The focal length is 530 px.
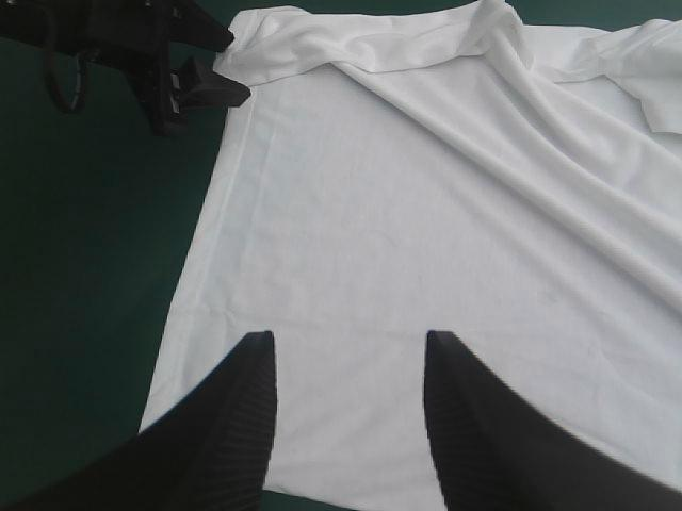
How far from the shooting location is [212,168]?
482mm

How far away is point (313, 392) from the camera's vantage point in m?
0.391

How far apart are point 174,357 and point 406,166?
0.244 m

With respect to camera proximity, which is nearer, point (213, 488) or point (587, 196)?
point (213, 488)

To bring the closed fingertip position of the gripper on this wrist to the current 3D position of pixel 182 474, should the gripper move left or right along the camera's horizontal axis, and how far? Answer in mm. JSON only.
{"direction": "left", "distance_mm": 21}

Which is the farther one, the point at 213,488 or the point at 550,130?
the point at 550,130

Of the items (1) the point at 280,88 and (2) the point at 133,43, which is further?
(1) the point at 280,88

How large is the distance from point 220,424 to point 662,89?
45.8 cm

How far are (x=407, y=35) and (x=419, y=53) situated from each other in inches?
0.91

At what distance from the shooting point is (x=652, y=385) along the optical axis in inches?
13.67

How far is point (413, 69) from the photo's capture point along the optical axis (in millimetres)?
456

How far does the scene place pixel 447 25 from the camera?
0.447 metres

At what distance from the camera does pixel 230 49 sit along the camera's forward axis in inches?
19.85

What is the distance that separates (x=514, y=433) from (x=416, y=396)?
311 millimetres

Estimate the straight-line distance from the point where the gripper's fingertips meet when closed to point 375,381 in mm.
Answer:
274

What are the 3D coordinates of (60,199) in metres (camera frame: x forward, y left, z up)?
(0.507, 0.267, 0.030)

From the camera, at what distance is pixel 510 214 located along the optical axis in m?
0.400

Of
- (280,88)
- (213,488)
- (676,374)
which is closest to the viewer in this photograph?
(213,488)

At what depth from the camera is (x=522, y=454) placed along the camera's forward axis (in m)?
0.072

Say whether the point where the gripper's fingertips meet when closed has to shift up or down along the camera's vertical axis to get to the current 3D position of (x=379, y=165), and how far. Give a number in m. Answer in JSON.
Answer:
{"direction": "up", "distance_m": 0.087}

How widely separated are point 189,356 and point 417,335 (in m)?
0.183

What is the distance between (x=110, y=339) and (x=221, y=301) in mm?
100

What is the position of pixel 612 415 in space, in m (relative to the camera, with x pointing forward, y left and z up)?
(0.346, -0.177, -0.121)

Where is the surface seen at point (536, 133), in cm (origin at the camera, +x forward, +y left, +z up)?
(40.9, -15.2, 7.5)

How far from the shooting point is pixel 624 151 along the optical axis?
408mm

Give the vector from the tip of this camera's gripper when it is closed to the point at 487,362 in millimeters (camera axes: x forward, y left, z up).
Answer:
(251, -103, -61)

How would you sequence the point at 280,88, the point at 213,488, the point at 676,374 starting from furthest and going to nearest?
the point at 280,88, the point at 676,374, the point at 213,488
